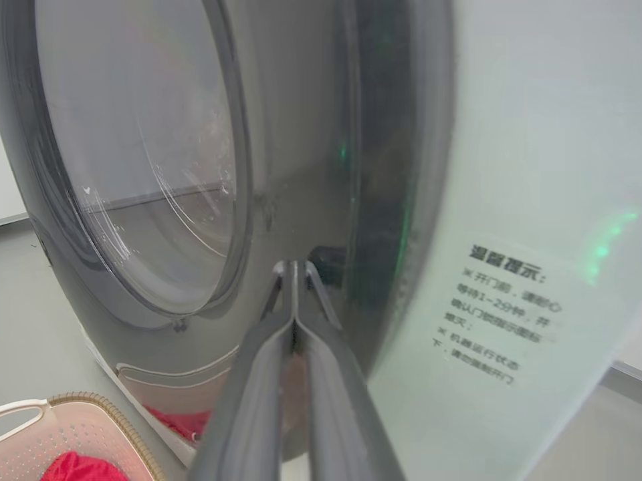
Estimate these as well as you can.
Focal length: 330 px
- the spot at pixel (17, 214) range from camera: 87.8 cm
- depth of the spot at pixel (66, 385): 52.8 cm
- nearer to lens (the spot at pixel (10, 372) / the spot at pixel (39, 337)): the spot at pixel (10, 372)
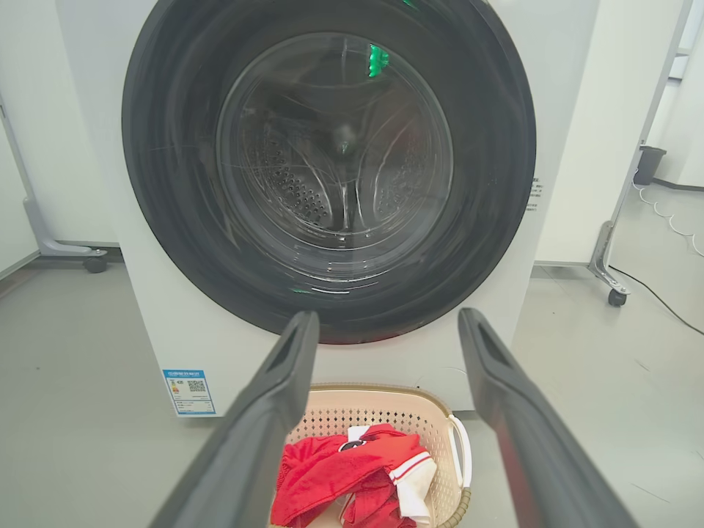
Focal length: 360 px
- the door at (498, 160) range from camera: 36.8 cm
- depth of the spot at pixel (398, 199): 45.8 cm
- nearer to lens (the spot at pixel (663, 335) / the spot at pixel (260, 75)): the spot at pixel (260, 75)
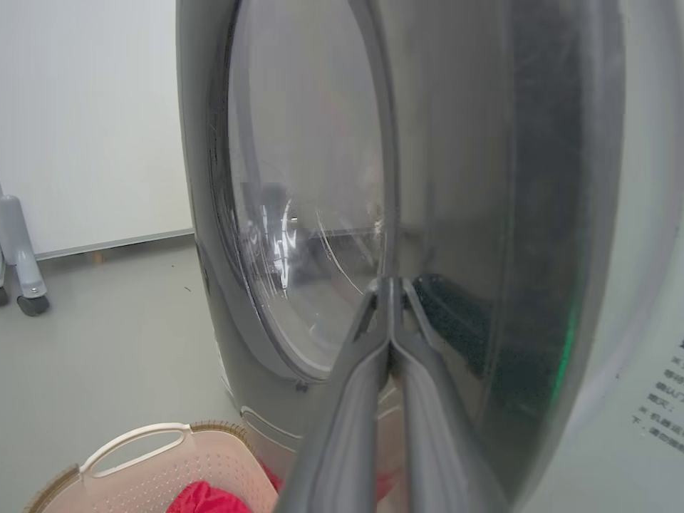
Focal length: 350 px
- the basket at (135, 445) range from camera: 40.4 cm
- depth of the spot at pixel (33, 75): 87.1 cm
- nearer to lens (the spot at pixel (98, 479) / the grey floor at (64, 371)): the spot at pixel (98, 479)
